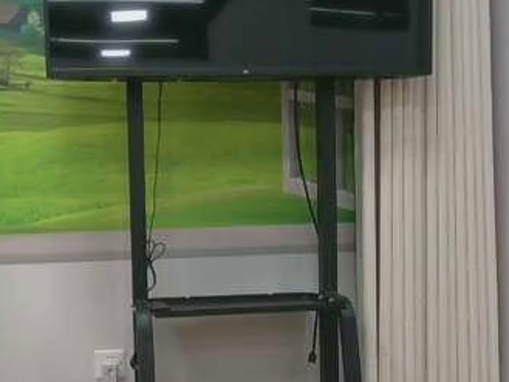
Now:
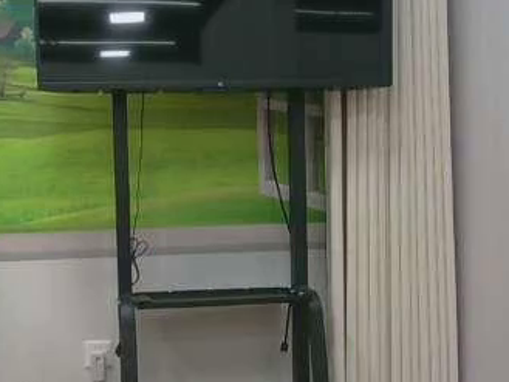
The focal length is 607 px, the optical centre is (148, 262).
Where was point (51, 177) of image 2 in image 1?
[60, 173]
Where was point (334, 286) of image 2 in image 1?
[366, 292]
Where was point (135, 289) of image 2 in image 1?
[151, 295]
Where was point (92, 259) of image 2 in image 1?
[103, 261]
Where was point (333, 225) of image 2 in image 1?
[365, 225]
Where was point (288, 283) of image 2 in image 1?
[315, 289]
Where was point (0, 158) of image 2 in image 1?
[5, 153]
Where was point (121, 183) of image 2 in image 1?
[136, 179]
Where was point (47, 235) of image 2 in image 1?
[55, 236]
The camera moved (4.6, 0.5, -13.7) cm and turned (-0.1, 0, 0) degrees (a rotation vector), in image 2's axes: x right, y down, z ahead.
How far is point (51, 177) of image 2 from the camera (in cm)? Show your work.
Same point in image 1: (60, 173)
Lens distortion: small
Without the rotation = (60, 173) rotated by (0.1, 0, 0) degrees = (60, 172)
Shift in x = 60 − 51 = 9 px, too small to triangulate
Depth by eye ≈ 183.2 cm
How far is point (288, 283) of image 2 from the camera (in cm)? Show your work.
Same point in image 1: (315, 289)
Lens distortion: small
Without the rotation = (315, 289) rotated by (0.1, 0, 0) degrees = (315, 288)
Shift in x = 315 − 288 = 27 px
Pixels from centre = 315 − 148 = 167 px
Depth = (focal length × move right − pixels from centre × move ahead) ÷ shift = (607 × 4.6 − 167 × (-13.7)) ÷ 27 = (2792.2 − (-2287.9)) ÷ 27 = 5080.1 ÷ 27 = 188.2 cm
